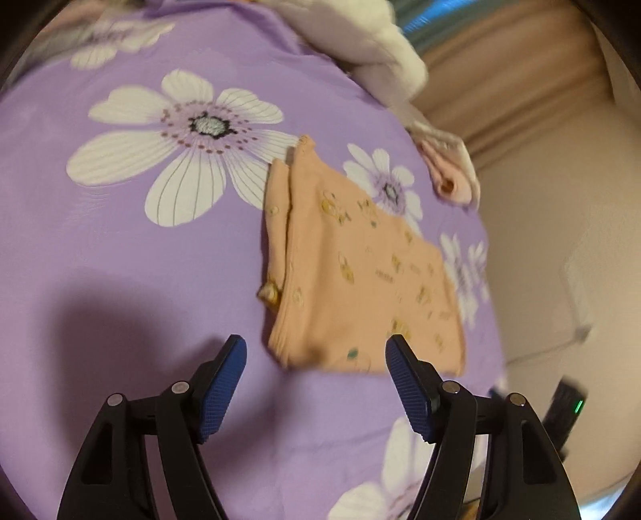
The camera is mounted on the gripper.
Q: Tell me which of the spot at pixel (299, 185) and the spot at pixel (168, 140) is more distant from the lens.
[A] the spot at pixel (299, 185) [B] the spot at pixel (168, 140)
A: A
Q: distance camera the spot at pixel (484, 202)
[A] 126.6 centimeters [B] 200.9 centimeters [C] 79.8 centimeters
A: A
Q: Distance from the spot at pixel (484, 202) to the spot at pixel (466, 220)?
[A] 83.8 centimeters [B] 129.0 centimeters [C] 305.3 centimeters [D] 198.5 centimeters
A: A
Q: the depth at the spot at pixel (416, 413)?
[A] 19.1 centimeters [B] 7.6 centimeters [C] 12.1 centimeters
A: B
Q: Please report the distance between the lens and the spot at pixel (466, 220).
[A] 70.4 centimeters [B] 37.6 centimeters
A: A
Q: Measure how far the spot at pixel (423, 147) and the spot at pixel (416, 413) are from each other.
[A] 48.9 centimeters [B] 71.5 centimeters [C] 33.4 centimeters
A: B
